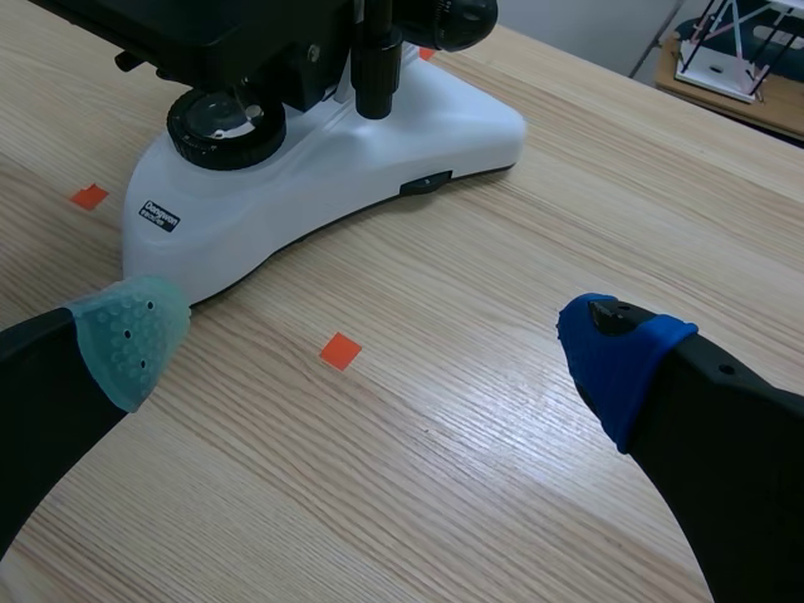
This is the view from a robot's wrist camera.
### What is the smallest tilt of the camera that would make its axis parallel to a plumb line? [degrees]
Roughly 30 degrees.

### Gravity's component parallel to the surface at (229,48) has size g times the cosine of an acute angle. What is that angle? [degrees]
Roughly 5 degrees.

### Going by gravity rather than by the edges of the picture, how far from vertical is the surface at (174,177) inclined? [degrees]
Roughly 62 degrees.

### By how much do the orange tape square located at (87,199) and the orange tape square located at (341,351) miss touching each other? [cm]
Roughly 19.5 cm.

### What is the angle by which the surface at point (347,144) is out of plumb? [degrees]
Roughly 58 degrees.

